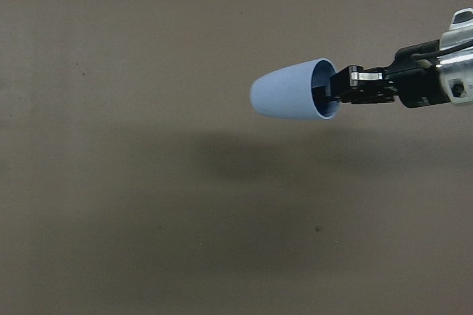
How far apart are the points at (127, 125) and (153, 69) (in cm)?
11.7
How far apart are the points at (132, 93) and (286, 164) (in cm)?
31.8
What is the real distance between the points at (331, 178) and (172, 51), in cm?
38.1
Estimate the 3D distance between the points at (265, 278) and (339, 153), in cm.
26.6
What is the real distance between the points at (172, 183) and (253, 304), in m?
0.263
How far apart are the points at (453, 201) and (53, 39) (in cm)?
80.7
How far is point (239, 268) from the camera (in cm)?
83.3
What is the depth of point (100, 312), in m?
0.817
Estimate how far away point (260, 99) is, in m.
0.592
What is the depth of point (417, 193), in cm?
84.3
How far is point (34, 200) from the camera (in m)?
0.835
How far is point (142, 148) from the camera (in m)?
0.848
